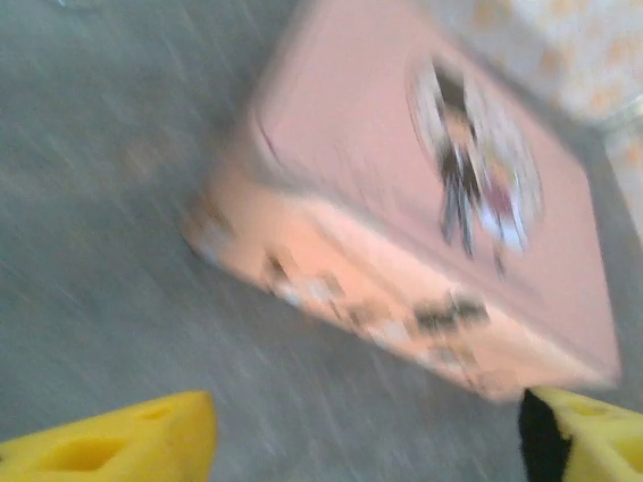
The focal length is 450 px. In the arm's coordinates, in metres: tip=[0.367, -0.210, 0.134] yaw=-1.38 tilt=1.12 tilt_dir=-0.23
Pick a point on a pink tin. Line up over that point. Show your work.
Pink tin: at (432, 200)
Where the gripper would land: (170, 453)
Gap right in the image ≈ 0.069 m
Gap up in the image ≈ 0.103 m
Image right, in the arm's axes = (cos(yaw), sin(yaw)) = (cos(-1.38), sin(-1.38)) = (0.190, -0.982)
Image up, in the arm's axes = (-sin(yaw), cos(yaw)) = (0.982, 0.190)
Move = gap right * image right + gap up * image up = 0.069 * (0.190, -0.982) + 0.103 * (0.982, 0.190) = (0.114, -0.048) m
Goal = tip + move = (0.367, -0.210) + (0.114, -0.048) = (0.481, -0.258) m
Distance to move = sqrt(0.114^2 + (-0.048)^2) = 0.124 m
Lined up to begin with (within 0.02 m)? 0.124 >= 0.02, so no
